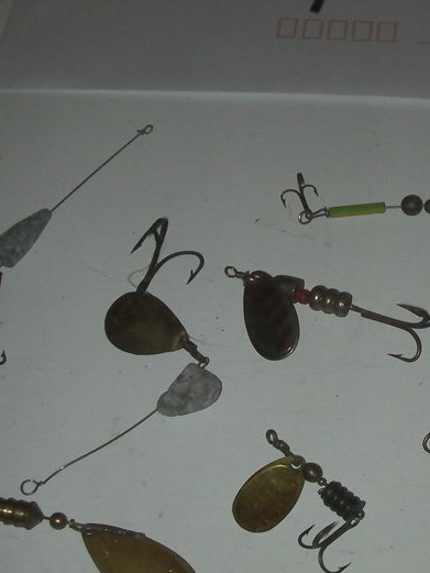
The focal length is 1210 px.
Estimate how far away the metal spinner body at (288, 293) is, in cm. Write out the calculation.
Endpoints: (228, 277), (427, 312)
True size ≈ 5.0 cm
Size in pixels = sqrt((427 - 228)^2 + (312 - 277)^2) = 202 px
Depth = focal length * true size / size in pixels = 1210 * 5.0 / 202 = 30.0 cm
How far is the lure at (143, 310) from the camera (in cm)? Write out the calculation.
Endpoints: (158, 218), (158, 355)
True size ≈ 3.5 cm
Size in pixels = 355 - 218 = 137 px
Depth = focal length * true size / size in pixels = 1210 * 3.5 / 137 = 30.9 cm
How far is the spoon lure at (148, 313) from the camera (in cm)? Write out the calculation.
Endpoints: (158, 218), (158, 355)
True size ≈ 3.5 cm
Size in pixels = 355 - 218 = 137 px
Depth = focal length * true size / size in pixels = 1210 * 3.5 / 137 = 30.9 cm
